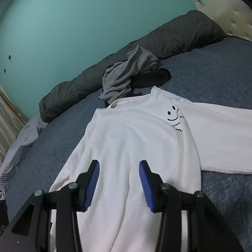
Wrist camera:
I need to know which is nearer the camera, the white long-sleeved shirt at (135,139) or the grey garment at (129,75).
The white long-sleeved shirt.
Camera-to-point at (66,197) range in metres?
0.060 m.
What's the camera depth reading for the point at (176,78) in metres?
0.420 m.
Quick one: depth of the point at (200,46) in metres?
0.560 m.
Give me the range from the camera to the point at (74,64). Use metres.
1.031 m.
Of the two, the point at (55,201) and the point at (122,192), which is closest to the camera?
The point at (55,201).
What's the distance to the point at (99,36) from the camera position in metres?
0.854 m.
